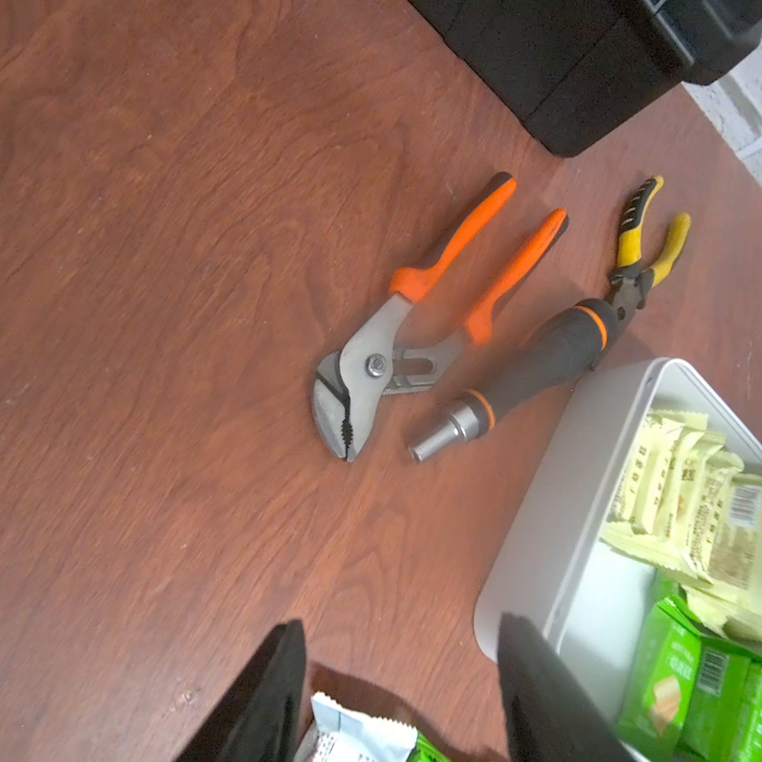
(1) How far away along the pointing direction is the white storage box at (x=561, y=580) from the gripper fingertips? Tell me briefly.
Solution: Around 7.6 cm forward.
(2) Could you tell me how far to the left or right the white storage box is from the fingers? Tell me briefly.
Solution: I'd say 7.1 cm right.
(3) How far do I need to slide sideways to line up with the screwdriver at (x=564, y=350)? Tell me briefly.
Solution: For the screwdriver at (x=564, y=350): 8.9 cm right.
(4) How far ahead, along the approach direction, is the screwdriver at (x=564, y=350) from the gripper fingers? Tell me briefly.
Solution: Looks like 16.1 cm.
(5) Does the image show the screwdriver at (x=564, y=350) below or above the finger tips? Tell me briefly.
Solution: The screwdriver at (x=564, y=350) appears above the finger tips in the image.
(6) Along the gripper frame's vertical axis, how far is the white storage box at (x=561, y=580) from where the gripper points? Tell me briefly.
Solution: Go 7.6 cm down.
